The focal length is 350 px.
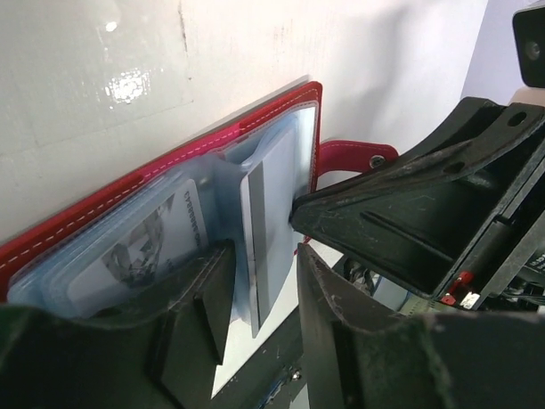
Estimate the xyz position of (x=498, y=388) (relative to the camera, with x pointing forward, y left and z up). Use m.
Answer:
(0.029, -0.019, -0.015)

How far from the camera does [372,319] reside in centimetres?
6.9

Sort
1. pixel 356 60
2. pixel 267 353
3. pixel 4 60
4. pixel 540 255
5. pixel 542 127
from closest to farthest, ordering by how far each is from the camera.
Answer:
1. pixel 4 60
2. pixel 542 127
3. pixel 540 255
4. pixel 356 60
5. pixel 267 353

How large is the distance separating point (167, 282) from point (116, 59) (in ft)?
0.201

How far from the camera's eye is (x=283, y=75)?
6.04 inches

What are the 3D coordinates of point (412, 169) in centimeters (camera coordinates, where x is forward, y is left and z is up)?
(17.4, -7.0, 1.7)

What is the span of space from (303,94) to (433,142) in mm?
80

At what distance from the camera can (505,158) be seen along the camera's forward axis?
0.517ft

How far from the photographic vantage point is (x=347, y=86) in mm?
207

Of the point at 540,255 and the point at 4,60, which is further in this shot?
the point at 540,255

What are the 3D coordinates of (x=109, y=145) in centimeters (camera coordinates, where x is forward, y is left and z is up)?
(9.9, 4.6, 1.7)

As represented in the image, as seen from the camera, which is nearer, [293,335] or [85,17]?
[85,17]

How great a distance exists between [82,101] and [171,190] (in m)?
0.038

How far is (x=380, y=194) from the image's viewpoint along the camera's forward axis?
0.168 metres

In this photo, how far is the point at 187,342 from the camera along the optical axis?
7.3 centimetres

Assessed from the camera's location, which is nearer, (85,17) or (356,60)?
(85,17)

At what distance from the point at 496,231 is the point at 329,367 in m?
0.147

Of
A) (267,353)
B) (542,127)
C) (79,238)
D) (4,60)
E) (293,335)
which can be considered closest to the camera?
(4,60)

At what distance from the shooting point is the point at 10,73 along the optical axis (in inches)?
2.96

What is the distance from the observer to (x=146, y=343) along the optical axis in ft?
0.173

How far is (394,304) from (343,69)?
57.1 cm

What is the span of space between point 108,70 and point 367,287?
352 millimetres

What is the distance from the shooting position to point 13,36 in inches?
2.91
